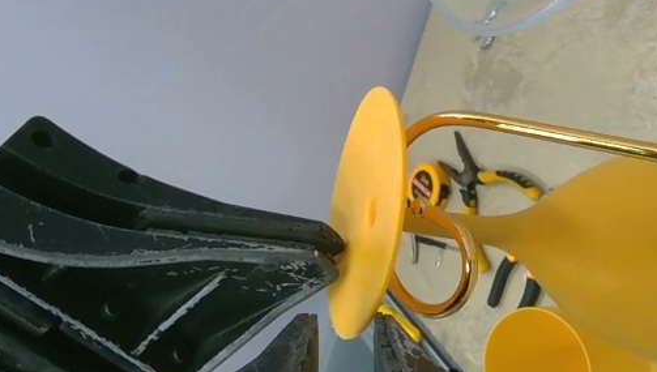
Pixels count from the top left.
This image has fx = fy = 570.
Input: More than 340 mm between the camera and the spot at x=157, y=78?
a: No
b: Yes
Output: b
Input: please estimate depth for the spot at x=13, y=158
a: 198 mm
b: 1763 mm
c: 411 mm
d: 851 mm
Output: a
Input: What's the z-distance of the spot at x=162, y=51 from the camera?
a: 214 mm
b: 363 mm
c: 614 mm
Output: c
